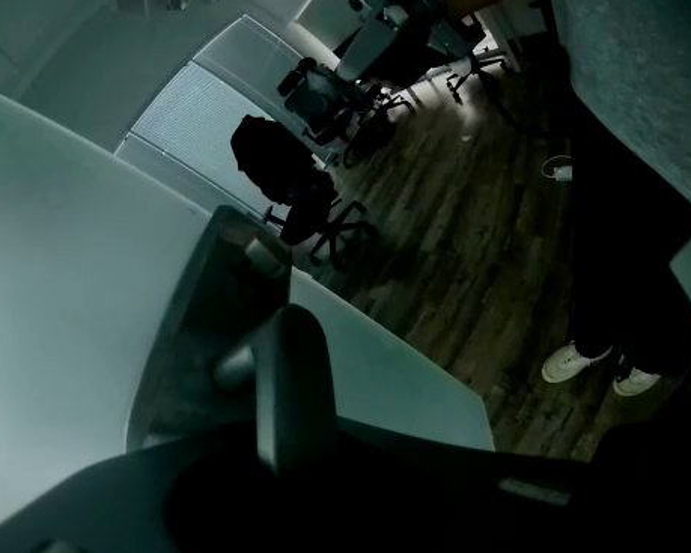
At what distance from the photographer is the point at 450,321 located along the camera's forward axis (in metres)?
0.994

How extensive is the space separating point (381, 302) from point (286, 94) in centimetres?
259.2

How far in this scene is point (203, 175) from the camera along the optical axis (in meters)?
2.136

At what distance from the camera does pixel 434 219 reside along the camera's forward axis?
1349 millimetres

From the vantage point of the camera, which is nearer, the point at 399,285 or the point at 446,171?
the point at 399,285

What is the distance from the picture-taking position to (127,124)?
5.016 ft

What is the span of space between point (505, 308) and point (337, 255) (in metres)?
1.220

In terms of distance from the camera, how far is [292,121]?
2596 mm

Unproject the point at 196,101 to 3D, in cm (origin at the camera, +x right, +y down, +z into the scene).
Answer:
(-156.3, -207.6, 192.8)

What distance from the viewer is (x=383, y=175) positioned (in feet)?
6.363

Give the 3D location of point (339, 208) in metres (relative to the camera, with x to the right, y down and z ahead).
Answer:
(-0.047, -0.648, 2.161)

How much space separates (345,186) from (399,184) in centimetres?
74.7

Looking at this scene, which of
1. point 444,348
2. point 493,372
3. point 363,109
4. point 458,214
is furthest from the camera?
point 363,109

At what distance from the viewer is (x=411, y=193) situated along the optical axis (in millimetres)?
1590

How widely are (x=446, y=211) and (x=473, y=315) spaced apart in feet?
2.147

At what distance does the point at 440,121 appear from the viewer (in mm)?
1789

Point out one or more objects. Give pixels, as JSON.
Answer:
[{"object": "metal lock plate", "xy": [211, 308]}]

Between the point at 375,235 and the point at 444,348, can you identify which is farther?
the point at 375,235
